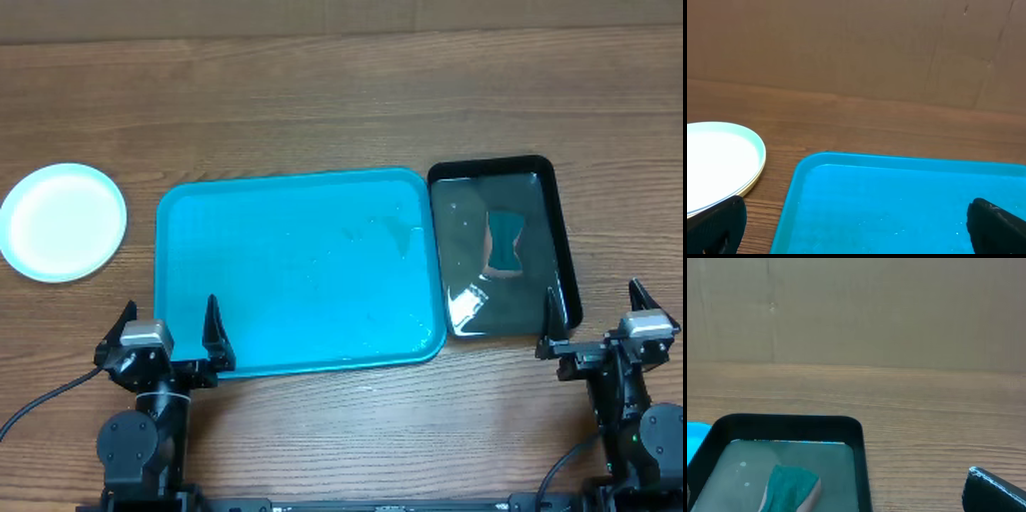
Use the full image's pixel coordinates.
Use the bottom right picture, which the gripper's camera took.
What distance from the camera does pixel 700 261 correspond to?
0.537m

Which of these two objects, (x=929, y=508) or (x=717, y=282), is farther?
(x=717, y=282)

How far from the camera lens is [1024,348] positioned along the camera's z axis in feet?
2.040

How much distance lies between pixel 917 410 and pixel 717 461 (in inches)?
12.12

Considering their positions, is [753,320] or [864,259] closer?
[864,259]

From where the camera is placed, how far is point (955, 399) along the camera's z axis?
1.719ft

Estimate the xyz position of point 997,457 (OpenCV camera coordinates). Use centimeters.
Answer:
(17.9, 9.3, 39.3)

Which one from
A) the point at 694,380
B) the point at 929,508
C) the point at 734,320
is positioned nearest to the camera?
the point at 929,508

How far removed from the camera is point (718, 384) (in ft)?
1.732

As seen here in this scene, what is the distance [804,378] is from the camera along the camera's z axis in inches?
22.44

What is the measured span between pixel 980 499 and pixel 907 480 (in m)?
0.269

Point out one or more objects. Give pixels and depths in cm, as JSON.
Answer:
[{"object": "black tray", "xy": [826, 493], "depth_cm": 31.6}, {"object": "sponge", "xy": [782, 498], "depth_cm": 27.1}]

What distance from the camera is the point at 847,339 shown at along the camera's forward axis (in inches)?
24.12

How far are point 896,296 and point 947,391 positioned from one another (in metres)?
0.205

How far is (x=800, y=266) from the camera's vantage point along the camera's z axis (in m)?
0.546

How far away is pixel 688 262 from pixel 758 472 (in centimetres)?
46.2

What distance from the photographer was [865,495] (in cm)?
29.1

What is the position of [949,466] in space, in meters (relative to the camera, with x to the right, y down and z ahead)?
(0.113, 0.100, 0.371)
